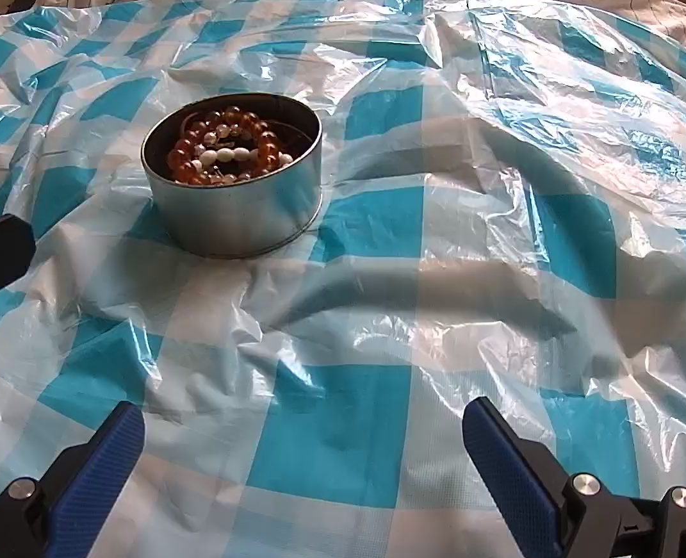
The z-distance from the camera to pixel 530,67 is 30.1cm.
The z-distance from the camera to pixel 345,130 is 25.9cm.
The z-distance from the camera to pixel 175,302 is 17.5cm.
The z-distance from the camera to pixel 521,409 is 13.6cm.
The z-distance from the camera to pixel 576,483 is 6.6cm.
The z-distance from the camera to pixel 335,16 is 39.9cm.
